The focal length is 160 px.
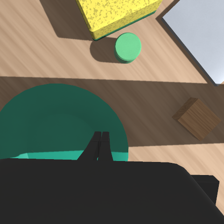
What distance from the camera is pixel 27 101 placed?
0.522 feet

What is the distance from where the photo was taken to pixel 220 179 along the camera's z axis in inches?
7.49

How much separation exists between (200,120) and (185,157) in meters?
0.052

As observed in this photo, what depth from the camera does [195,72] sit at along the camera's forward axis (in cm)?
16.9

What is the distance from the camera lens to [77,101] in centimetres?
16.1

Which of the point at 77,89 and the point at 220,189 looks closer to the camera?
the point at 77,89

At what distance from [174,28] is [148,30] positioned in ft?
0.083

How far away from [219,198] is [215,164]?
4.6 cm

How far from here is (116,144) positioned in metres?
0.168

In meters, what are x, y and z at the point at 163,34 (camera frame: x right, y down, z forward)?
(0.053, -0.079, 0.162)

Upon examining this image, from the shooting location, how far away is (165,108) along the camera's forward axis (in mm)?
175

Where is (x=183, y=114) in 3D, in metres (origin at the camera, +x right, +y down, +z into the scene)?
(0.072, 0.002, 0.160)

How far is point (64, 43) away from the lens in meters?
0.163

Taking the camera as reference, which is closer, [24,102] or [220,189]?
[24,102]

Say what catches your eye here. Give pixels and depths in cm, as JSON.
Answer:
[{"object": "plate", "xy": [54, 124], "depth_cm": 17.3}, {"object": "cylinder", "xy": [127, 47], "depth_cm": 14.3}, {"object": "tile", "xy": [218, 33], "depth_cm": 15.8}, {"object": "block", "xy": [196, 118], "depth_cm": 16.1}]

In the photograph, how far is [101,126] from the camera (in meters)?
0.167

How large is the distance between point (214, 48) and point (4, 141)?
236 mm
